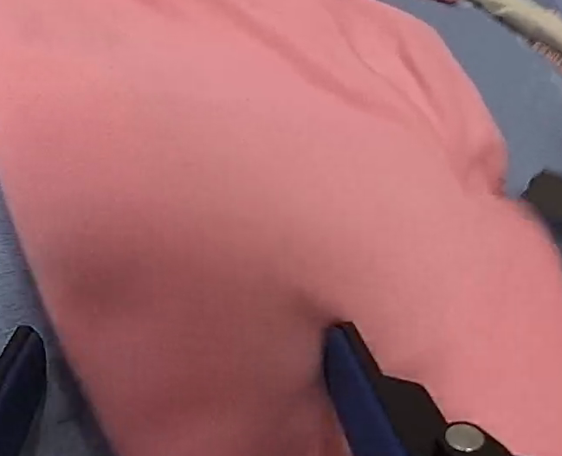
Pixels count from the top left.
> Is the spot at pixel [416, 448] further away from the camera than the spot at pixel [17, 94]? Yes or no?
No.
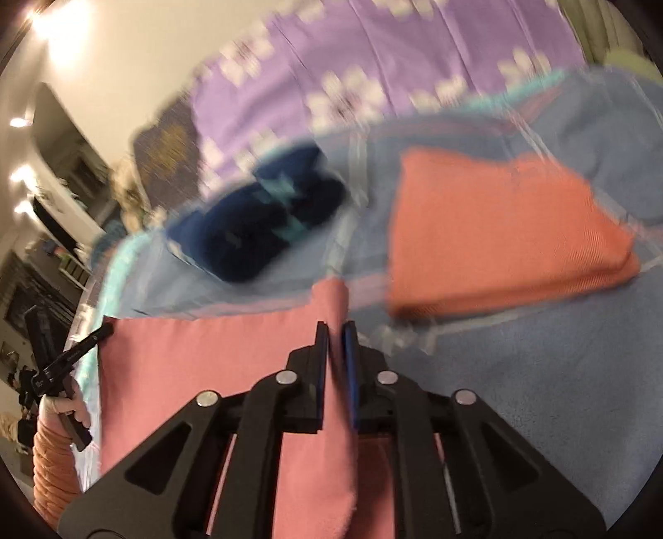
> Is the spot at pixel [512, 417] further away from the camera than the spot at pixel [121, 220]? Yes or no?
No.
